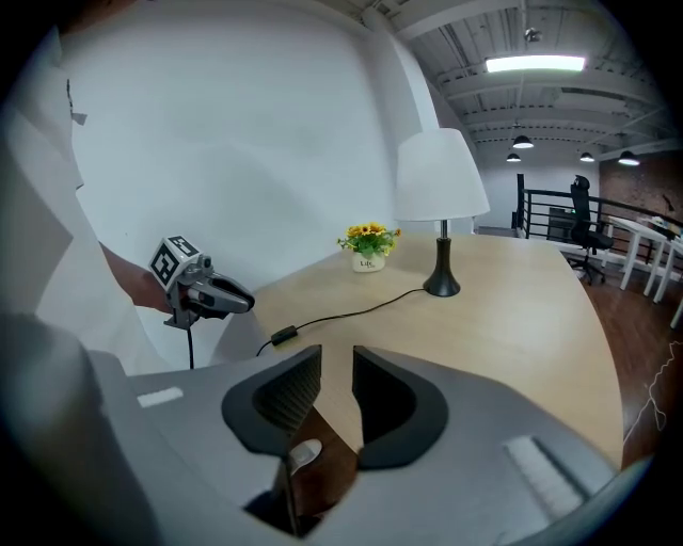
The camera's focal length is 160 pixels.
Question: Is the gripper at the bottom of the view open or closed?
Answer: The gripper is open, with a gap between its two black fingers.

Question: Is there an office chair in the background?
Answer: Yes, there is.

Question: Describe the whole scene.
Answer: A light wooden table stands by a white wall, holding a table lamp with a white shade and a small pot of yellow flowers. Another gripper with a black-and-white marker cube is at the left, and a black gripper is in the foreground. Behind the table is an office area with a black chair, white desks and ceiling lights.

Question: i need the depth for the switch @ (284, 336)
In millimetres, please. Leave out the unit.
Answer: 333

